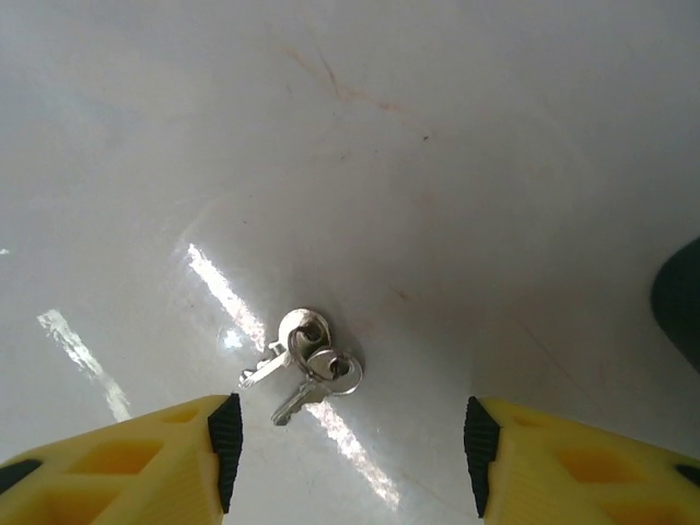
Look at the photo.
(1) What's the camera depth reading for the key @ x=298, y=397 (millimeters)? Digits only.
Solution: 111
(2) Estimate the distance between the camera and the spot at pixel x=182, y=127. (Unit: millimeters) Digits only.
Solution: 104
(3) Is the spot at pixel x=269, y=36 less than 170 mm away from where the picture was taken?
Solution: yes
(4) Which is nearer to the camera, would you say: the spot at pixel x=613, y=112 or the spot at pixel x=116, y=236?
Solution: spot at pixel x=613, y=112
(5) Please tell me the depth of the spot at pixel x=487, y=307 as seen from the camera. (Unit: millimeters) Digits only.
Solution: 97
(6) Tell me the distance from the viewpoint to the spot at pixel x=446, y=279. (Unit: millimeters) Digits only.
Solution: 98
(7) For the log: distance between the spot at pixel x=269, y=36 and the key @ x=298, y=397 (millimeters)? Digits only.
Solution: 87
